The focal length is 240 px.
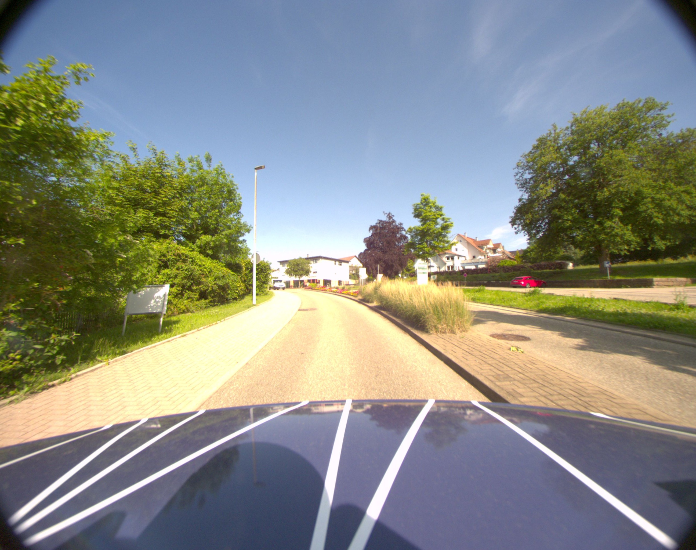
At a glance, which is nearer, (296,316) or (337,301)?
(296,316)

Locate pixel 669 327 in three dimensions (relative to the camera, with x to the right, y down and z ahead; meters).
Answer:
(7.97, 1.25, 6.09)

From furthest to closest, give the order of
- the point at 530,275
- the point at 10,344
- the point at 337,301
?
the point at 530,275
the point at 337,301
the point at 10,344

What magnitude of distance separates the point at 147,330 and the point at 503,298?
14.9 meters

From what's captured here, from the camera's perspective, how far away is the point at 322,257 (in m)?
70.6

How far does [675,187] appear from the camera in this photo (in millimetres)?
22471

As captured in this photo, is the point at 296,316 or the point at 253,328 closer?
the point at 253,328

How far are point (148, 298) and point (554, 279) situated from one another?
133 feet

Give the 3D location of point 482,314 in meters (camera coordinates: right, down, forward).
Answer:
(5.52, 1.52, 10.15)

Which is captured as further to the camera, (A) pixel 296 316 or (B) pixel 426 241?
(B) pixel 426 241

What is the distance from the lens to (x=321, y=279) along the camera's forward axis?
70.2m

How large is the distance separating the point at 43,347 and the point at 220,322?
5.05 metres

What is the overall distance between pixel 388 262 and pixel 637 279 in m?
38.8

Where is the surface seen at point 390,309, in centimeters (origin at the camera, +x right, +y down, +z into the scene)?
(161, 127, 967)

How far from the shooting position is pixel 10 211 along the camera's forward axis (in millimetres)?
2680

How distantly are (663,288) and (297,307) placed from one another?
106ft

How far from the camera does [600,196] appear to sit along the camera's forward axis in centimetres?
2450

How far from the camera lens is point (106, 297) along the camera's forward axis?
212 inches

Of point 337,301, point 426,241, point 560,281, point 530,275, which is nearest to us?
point 337,301

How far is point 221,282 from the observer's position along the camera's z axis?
37.6ft

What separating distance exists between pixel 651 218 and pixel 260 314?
3645 cm

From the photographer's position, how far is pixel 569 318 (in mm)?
7985

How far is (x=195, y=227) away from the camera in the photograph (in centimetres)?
1301
